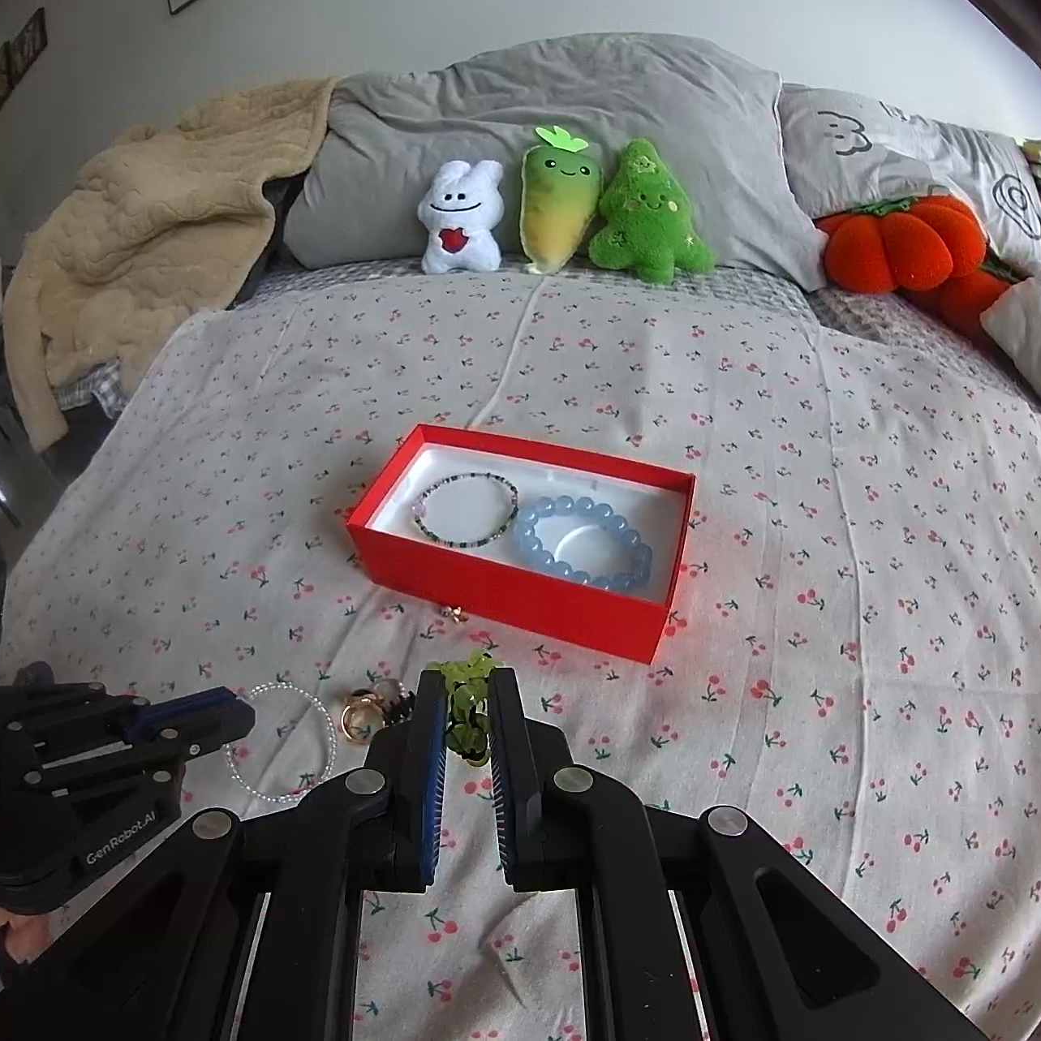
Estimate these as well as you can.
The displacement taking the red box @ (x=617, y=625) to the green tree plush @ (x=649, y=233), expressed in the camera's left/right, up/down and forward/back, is 6.0 inches to the right, 17.2 inches up and 10.3 inches forward.
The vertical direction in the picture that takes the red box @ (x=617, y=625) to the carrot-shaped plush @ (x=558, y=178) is up.
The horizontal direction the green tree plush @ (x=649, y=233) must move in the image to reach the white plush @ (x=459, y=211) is left.
